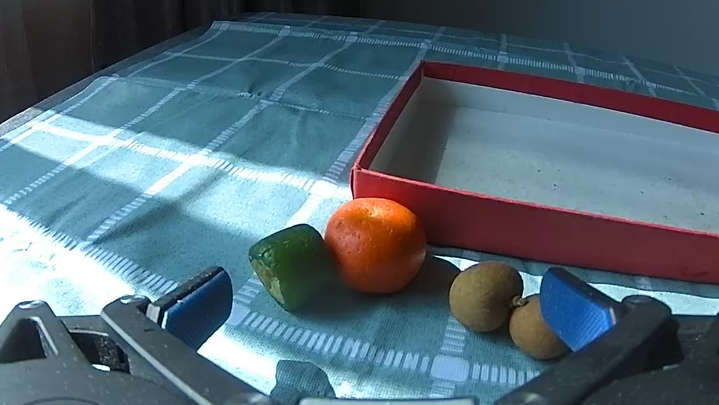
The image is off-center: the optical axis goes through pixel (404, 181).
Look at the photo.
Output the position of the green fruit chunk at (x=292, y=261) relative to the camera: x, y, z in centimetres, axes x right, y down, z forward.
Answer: (-3.7, 4.1, 17.8)
